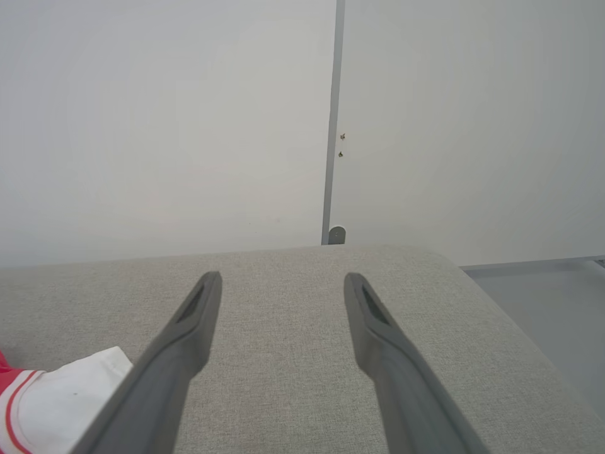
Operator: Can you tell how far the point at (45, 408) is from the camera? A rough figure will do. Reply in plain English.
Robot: I'd say 22 centimetres.
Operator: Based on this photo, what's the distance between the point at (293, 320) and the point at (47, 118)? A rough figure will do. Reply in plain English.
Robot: That's roughly 53 centimetres.
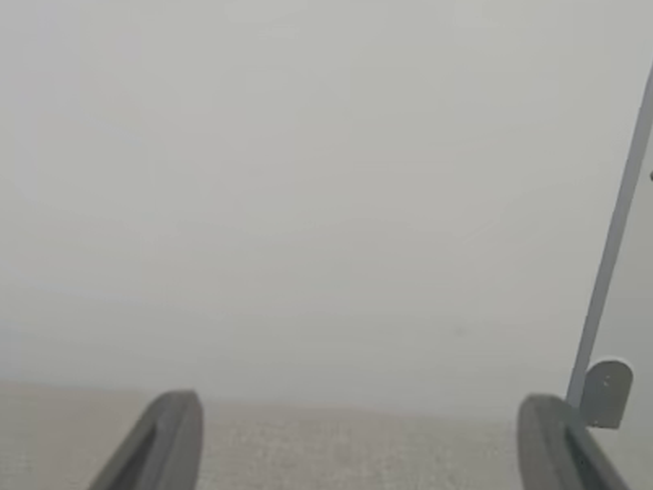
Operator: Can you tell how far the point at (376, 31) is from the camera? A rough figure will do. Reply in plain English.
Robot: I'd say 54 centimetres.
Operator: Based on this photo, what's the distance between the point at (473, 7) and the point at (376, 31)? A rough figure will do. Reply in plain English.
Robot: That's roughly 6 centimetres.
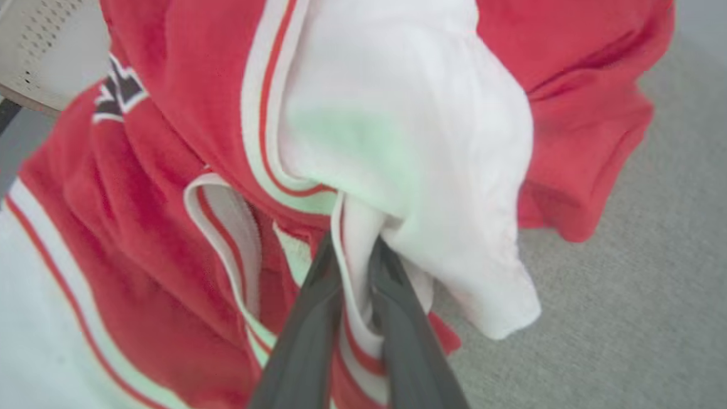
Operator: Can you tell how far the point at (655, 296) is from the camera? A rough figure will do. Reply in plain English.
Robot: I'd say 15 centimetres.
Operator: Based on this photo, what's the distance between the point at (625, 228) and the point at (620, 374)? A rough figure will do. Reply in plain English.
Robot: That's roughly 7 centimetres.
